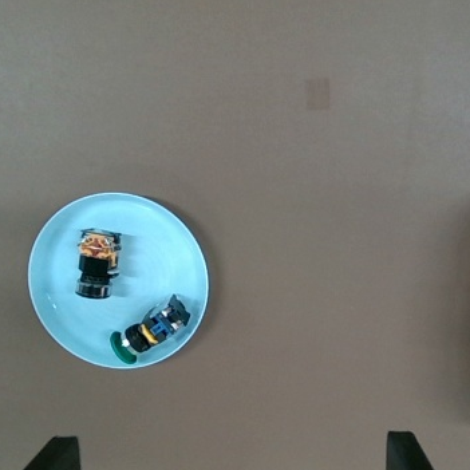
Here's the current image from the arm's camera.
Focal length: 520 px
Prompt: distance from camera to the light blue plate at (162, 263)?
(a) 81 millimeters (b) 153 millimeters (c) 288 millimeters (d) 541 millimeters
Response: d

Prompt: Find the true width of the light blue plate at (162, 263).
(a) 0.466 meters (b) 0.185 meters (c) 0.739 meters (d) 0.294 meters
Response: b

